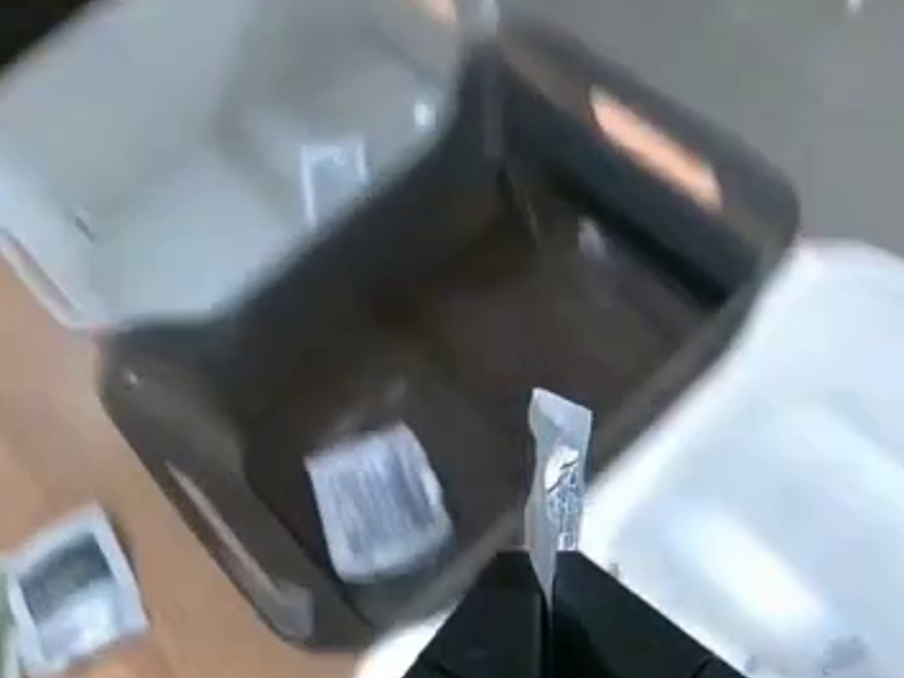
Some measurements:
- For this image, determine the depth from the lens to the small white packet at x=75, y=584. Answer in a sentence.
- Its depth is about 0.317 m.
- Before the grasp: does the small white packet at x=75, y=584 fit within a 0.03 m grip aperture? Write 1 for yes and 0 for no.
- 0
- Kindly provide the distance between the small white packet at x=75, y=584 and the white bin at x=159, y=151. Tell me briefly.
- roughly 0.202 m
